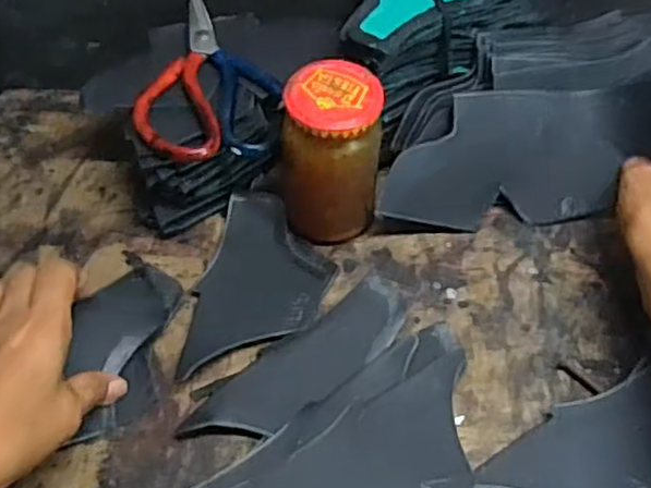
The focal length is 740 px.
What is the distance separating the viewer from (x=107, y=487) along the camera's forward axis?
400 mm

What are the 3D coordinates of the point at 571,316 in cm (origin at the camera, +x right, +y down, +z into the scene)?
(15.6, 4.5, 47.3)

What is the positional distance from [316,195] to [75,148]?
0.223 m

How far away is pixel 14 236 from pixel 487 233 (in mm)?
331

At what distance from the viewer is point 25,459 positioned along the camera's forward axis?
342mm

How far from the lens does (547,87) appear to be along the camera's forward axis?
0.518m

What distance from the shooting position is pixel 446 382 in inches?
16.64

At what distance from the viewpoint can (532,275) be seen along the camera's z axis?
19.38 inches

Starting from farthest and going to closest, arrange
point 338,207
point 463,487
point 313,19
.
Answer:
point 313,19, point 338,207, point 463,487

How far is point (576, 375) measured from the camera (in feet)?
1.452

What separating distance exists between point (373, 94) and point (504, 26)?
0.148 meters

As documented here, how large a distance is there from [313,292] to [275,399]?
0.259 feet

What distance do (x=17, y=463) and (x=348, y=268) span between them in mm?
234

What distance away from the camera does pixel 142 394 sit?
43.4 centimetres

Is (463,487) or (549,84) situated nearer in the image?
(463,487)

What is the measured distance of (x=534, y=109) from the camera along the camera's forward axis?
51.0 cm

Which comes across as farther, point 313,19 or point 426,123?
point 313,19

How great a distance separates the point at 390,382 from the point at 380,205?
0.413 ft

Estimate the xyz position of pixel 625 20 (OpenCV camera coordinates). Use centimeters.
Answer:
(22.8, -17.1, 56.1)

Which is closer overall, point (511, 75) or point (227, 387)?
point (227, 387)

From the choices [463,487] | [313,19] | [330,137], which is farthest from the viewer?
[313,19]

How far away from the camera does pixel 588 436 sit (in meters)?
0.415

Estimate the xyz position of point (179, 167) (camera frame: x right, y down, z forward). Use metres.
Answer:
(-0.095, -0.050, 0.479)
